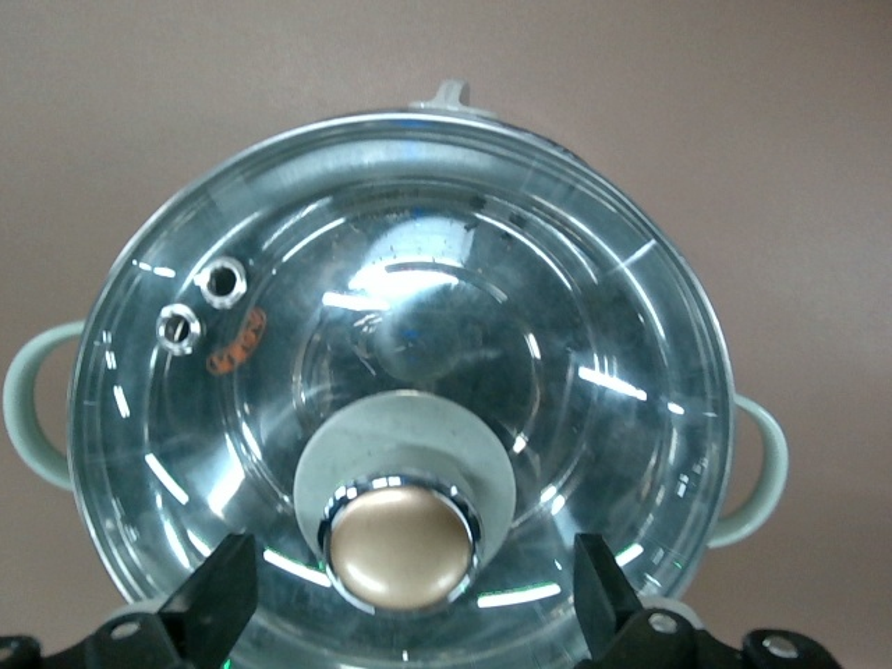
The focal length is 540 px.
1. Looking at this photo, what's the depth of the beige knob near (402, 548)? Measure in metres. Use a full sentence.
Relative to the camera, the beige knob near (402, 548) sits at a depth of 0.142 metres.
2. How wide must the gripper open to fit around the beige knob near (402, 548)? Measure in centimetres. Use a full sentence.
The beige knob near (402, 548) is approximately 3.7 centimetres in width.
